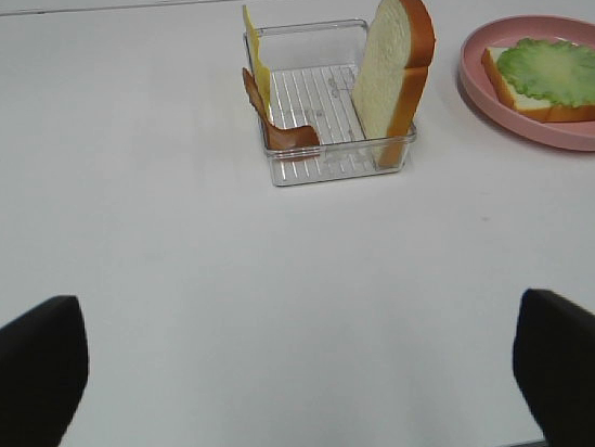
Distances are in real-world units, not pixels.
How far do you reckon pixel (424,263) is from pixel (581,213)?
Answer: 6.0 inches
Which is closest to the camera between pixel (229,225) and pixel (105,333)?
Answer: Pixel (105,333)
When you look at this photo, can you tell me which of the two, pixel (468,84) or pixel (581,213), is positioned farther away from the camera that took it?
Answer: Pixel (468,84)
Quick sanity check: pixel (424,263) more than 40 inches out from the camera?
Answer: No
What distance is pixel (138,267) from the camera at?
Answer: 16.7 inches
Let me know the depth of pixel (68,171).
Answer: 19.2 inches
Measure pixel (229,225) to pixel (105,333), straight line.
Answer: 5.0 inches
